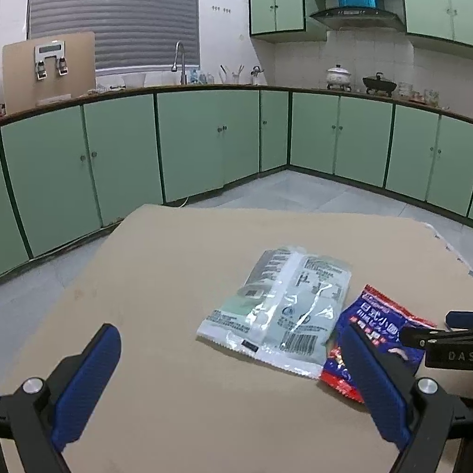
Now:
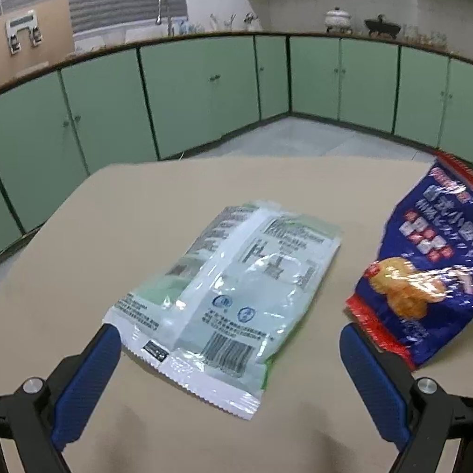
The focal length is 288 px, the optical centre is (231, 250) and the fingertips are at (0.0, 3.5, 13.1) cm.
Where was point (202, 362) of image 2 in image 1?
[282, 349]
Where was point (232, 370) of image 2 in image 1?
[305, 352]
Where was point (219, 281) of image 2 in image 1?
[284, 298]
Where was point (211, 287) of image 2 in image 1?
[280, 302]
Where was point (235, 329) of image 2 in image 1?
[300, 328]
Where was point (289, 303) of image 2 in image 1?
[330, 310]
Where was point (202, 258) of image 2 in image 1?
[268, 284]
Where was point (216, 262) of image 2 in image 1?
[277, 287]
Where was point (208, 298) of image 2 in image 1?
[279, 309]
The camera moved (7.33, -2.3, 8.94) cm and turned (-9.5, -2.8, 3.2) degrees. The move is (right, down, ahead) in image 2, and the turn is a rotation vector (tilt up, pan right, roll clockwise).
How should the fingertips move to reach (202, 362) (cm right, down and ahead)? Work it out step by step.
Match in image 1: (282, 349)
Lens distortion: small
Corrected for the turn = (282, 349) rotated by (9.5, 2.8, -3.2) degrees = (298, 296)
Disparity in x = 298 − 202 = 96 px
Pixels from centre = 298 − 231 = 67 px
Depth = (focal length × move right − pixels from centre × move ahead) / disparity = (288 × 7.33 − 67 × 8.94) / 96 = (2111.04 − 598.98) / 96 = 1512.06 / 96 = 15.8 cm
Right of the camera ≈ -1.7 cm
Down from the camera ≈ 6.5 cm
From the fingertips = (right, down, depth) − fingertips = (-1.7, 6.5, 15.8) − (0.0, 3.5, 13.1) = (-1.7, 3.0, 2.7) cm
If I closed now, would that point be between the fingertips? no
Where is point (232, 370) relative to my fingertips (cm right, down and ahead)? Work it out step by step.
Match in image 1: (305, 352)
Lens distortion: too large to triangulate
Depth by eye ≈ 15.1 cm
Right of the camera ≈ 0.1 cm
Down from the camera ≈ 6.7 cm
From the fingertips = (right, down, depth) − fingertips = (0.1, 6.7, 15.1) − (0.0, 3.5, 13.1) = (0.1, 3.2, 2.0) cm
If I closed now, would that point be between the fingertips? no
